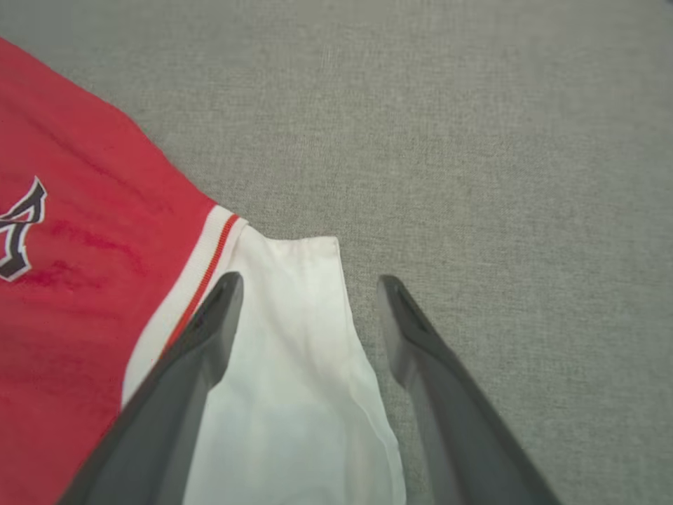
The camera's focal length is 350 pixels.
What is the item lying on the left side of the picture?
A red and white garment

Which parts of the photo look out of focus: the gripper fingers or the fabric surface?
The gripper fingers look blurry, especially toward the bottom edge.

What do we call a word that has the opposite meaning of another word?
It is called an antonym.

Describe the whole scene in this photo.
A red and white piece of clothing lies on a plain grey fabric surface, with a dark, outlined emblem partly visible at the left edge. Two dark gripper fingers reach in from the bottom, on either side of the white part of the cloth.

How far into the scene is the white sleeve at (297,365), counting from the camera in m? A rough figure will do.
0.14 metres.

If you stretched a string from the surface at (266,46) straight to the white sleeve at (297,365), how long would it be in m? A rough figure will do.
0.20 metres.

